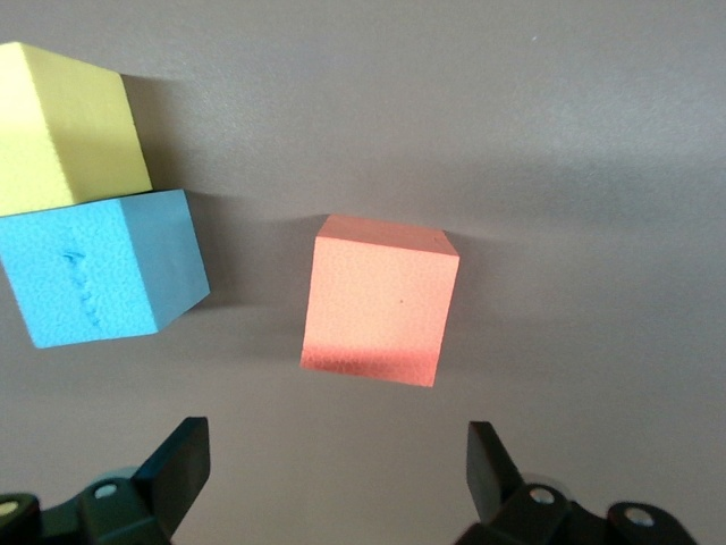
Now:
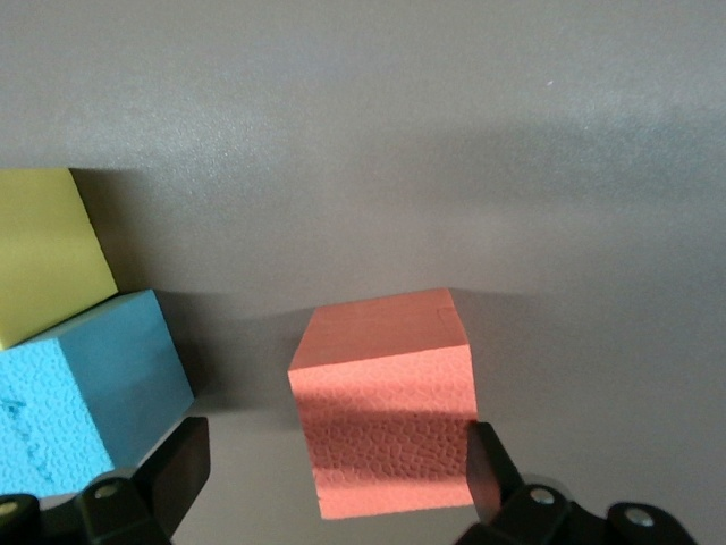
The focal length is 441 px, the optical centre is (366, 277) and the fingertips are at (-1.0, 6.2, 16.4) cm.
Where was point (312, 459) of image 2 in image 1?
[310, 314]
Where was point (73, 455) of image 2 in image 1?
[119, 304]
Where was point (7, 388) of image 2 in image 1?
[70, 241]
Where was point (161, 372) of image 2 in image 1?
[187, 258]
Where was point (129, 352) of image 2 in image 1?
[166, 232]
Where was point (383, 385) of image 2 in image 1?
[385, 270]
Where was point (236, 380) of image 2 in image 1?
[248, 277]
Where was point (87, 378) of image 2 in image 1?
[138, 239]
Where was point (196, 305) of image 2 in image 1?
[219, 206]
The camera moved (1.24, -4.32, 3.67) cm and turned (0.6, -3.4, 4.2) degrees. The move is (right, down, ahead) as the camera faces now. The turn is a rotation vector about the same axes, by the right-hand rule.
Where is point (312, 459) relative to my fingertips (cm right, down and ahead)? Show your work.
In image 1: (310, 314)
Lens distortion: small
With the camera's turn undone = (310, 314) rotated by (-0.6, 3.4, -4.2) degrees = (339, 321)
Disparity in y = 321 - 459 = -138 px
Pixels from centre = 321 - 277 = 44 px
Depth = (focal length * move down - pixels from centre * move ahead) / disparity = (441 * (-4.32) - 44 * 3.67) / (-138) = (-1905.12 - 161.48) / (-138) = -2066.6 / (-138) = 15.0 cm
Right of the camera = (x - centre x) * depth / focal length = (312 - 366) * 15.0 / 441 = -1.8 cm
Down from the camera = (y - centre y) * depth / focal length = (459 - 277) * 15.0 / 441 = 6.2 cm
From the fingertips = (right, down, depth) - fingertips = (-1.8, 6.2, 15.0) - (-1.0, 6.2, 16.4) = (-0.8, 0.0, -1.4) cm
If I closed now, would that point be between the fingertips? yes
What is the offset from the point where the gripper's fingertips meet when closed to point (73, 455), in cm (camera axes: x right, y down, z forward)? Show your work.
In image 1: (119, 304)
Lens distortion: small
With the camera's turn undone = (119, 304) rotated by (-0.6, 3.4, -4.2) degrees = (155, 324)
Disparity in y = 324 - 455 = -131 px
Pixels from centre = 324 - 277 = 47 px
Depth = (focal length * move down - pixels from centre * move ahead) / disparity = (441 * (-4.32) - 47 * 3.67) / (-131) = (-1905.12 - 172.49) / (-131) = -2077.61 / (-131) = 15.9 cm
Right of the camera: about -10.7 cm
Down from the camera: about 6.5 cm
From the fingertips = (right, down, depth) - fingertips = (-10.7, 6.5, 15.9) - (-1.0, 6.2, 16.4) = (-9.7, 0.3, -0.5) cm
If I closed now, would that point be between the fingertips? no
